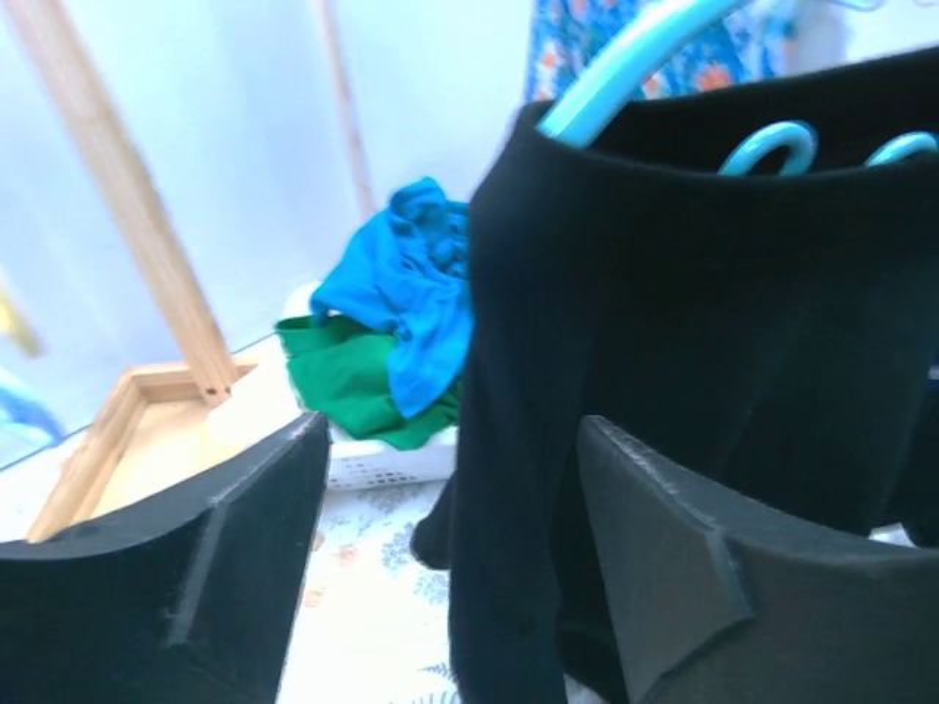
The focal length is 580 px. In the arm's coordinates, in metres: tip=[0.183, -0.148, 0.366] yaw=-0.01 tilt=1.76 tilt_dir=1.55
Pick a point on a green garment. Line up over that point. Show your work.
Green garment: at (338, 360)
Going straight down, the gripper lands: below the image
Error right in the image ≈ -0.119 m
Error up in the image ≈ 0.277 m
Image right, in the arm's axes = (cos(yaw), sin(yaw)) = (cos(-0.01), sin(-0.01)) = (1.000, -0.010)
Image up, in the arm's axes = (-sin(yaw), cos(yaw)) = (0.010, 1.000)
Move = error right · image right + error up · image up = -0.119 · (1.000, -0.010) + 0.277 · (0.010, 1.000) = (-0.116, 0.278) m
Goal = tip + move = (0.183, -0.148) + (-0.116, 0.278) = (0.067, 0.130) m
Length of the move = √((-0.116)² + 0.278²) = 0.301 m
Lined up before the move (within 0.02 m)? 0.301 ≥ 0.02, so no
